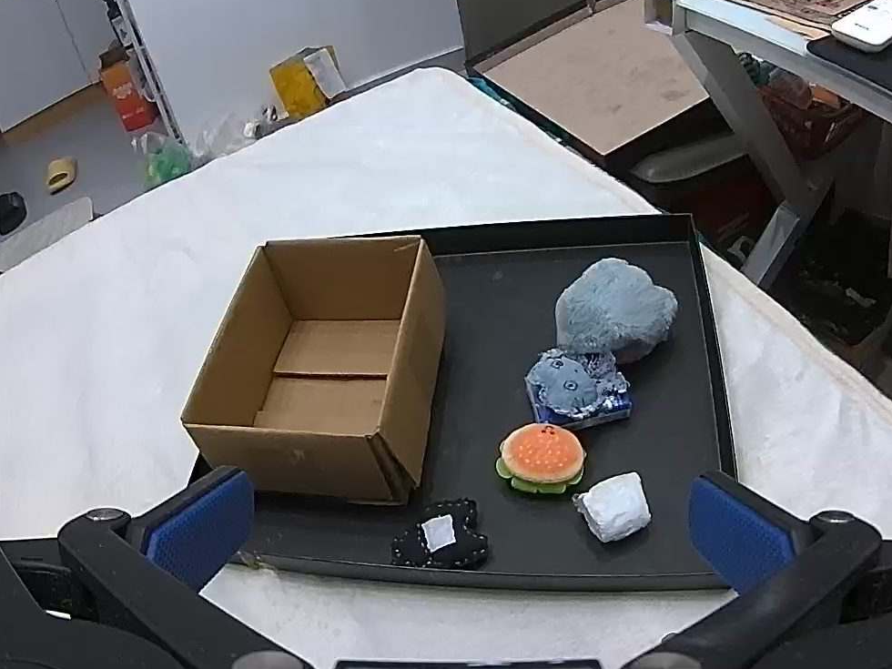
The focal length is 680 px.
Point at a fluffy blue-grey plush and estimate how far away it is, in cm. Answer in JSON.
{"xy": [614, 308], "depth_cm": 50.2}
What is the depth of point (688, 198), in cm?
80.8
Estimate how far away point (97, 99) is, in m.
2.51
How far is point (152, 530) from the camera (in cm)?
9.1
